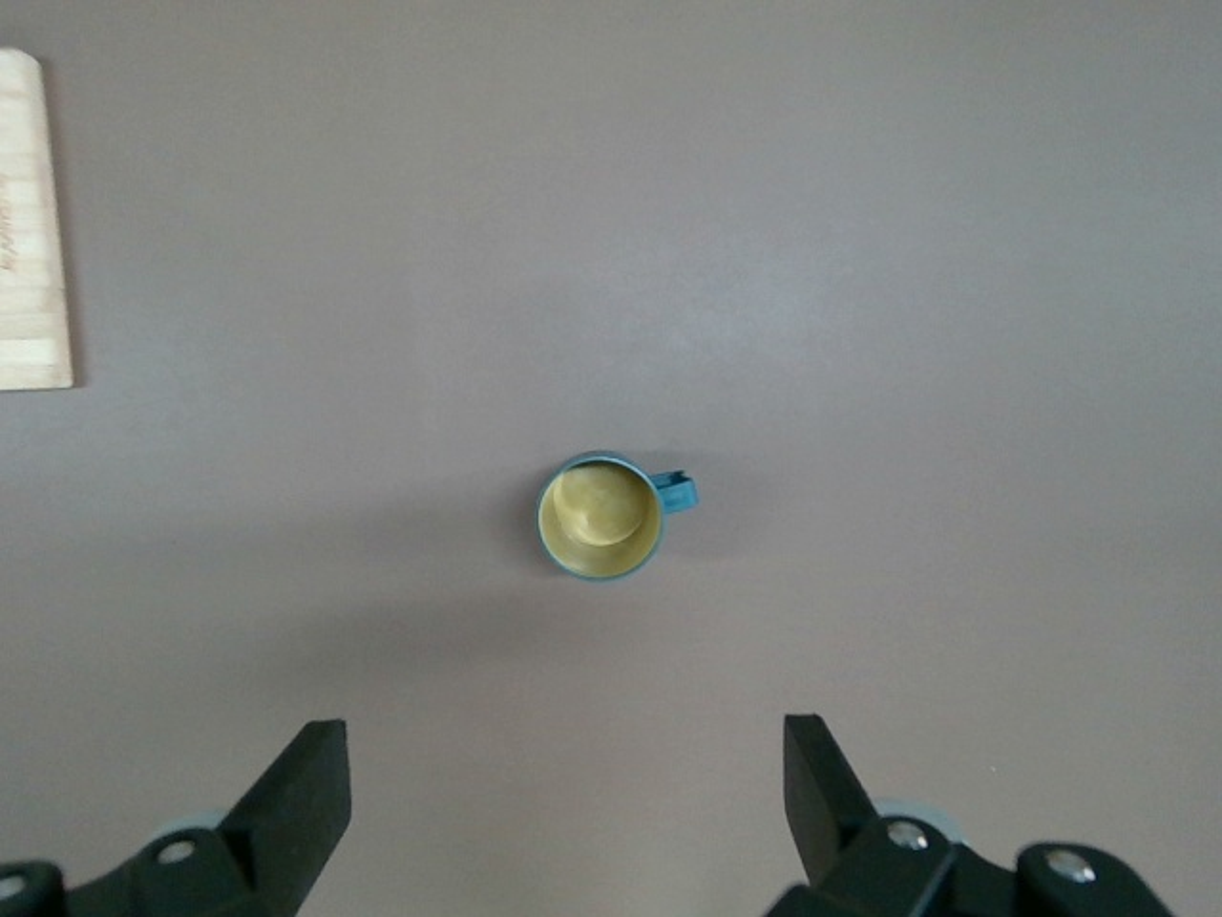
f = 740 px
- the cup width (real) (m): 0.092
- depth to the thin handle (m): 0.537
